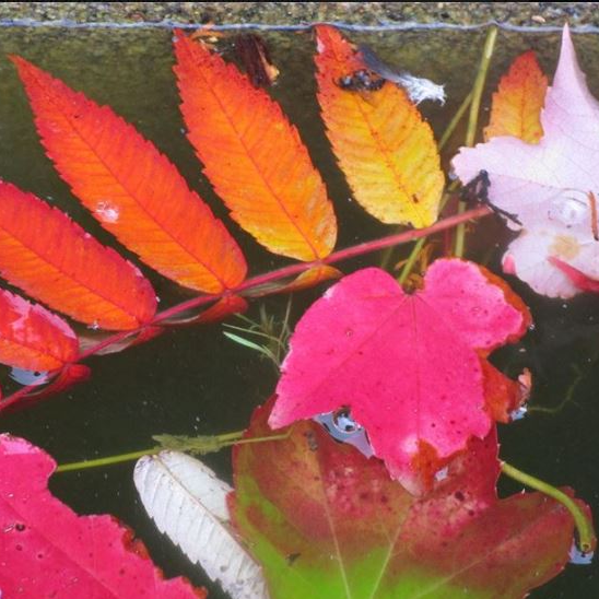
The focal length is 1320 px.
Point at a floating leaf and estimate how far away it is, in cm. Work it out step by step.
Pixel: (388, 543)
Opposite edges: (234, 517), (555, 573)
Apparent size = sqrt((555 - 234)^2 + (573 - 517)^2) = 326 px
Actual size ≈ 8.0 cm
Depth = focal length * actual size / apparent size = 1320 * 8.0 / 326 = 32.4 cm
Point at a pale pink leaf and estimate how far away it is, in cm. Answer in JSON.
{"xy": [585, 189], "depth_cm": 32.9}
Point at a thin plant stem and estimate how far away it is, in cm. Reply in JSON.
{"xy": [256, 282], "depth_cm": 32.8}
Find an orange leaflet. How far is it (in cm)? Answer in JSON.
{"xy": [36, 246], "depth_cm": 30.7}
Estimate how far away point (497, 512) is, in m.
0.323
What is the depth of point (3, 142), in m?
0.352
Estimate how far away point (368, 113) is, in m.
0.325
